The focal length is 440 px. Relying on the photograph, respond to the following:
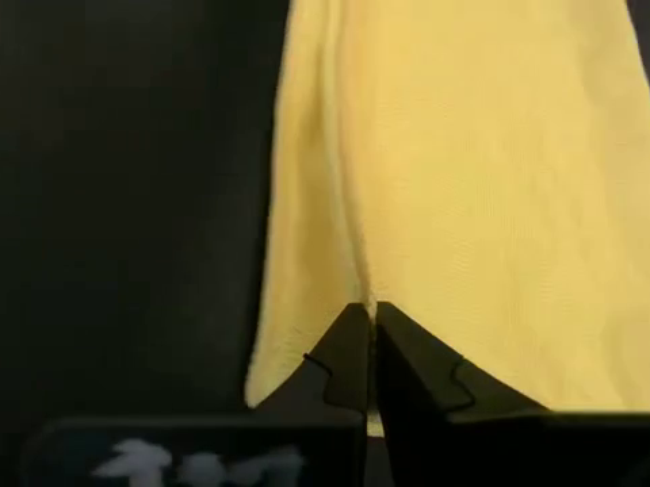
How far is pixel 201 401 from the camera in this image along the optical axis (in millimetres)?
125

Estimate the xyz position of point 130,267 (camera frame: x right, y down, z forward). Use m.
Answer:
(-0.059, 0.007, 0.134)

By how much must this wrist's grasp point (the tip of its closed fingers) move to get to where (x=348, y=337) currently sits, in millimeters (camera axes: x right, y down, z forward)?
(-6, -2, -27)

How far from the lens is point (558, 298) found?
17.0 cm

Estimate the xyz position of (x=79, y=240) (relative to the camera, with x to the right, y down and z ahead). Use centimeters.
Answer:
(-7.4, -0.1, 13.3)

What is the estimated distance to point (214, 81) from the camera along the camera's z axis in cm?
17.0

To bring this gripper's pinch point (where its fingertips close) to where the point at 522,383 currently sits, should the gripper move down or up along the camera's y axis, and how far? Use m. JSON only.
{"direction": "down", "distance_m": 0.029}

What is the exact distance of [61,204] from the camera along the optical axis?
13.6cm

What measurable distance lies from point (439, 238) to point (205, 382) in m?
0.094

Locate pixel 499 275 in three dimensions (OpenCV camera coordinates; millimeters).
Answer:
(65, 12, 165)

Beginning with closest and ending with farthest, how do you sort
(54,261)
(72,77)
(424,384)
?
1. (424,384)
2. (54,261)
3. (72,77)

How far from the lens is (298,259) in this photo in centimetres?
14.5

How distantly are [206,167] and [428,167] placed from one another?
0.276ft

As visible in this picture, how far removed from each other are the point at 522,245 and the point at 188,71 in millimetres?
146

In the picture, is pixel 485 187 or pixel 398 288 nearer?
pixel 398 288

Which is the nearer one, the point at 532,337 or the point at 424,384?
the point at 424,384

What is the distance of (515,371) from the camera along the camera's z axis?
151 mm

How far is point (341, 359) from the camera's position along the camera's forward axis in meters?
0.073

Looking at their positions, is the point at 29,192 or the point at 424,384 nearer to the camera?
the point at 424,384

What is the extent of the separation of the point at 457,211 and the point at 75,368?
137mm

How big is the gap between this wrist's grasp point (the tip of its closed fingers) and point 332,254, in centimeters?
4.2

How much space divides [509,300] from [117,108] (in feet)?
0.514

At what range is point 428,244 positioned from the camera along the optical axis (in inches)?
6.28

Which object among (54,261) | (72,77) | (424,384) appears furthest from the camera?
(72,77)

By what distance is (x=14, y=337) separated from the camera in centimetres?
11.8

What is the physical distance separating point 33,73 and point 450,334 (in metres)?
0.168

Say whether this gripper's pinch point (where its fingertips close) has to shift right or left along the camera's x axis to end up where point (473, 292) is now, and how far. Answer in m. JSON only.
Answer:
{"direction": "right", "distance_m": 0.042}
